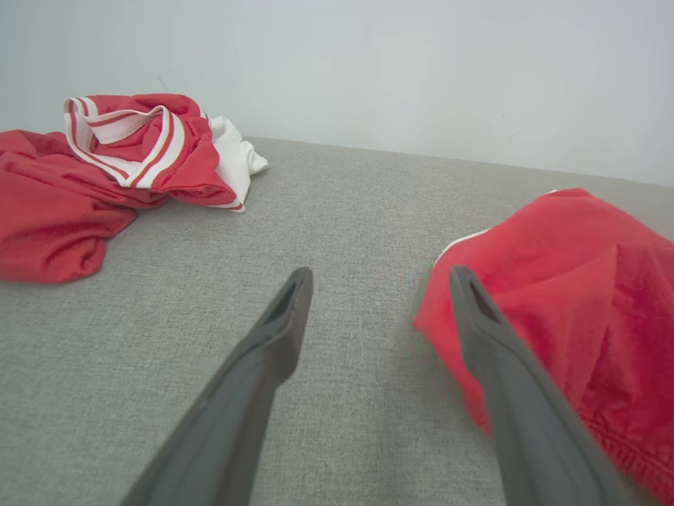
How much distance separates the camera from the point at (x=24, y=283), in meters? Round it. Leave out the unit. 0.22
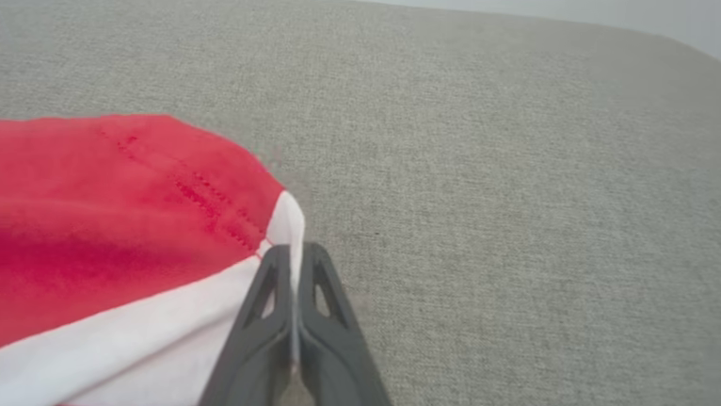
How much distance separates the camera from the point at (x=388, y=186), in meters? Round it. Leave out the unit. 0.19
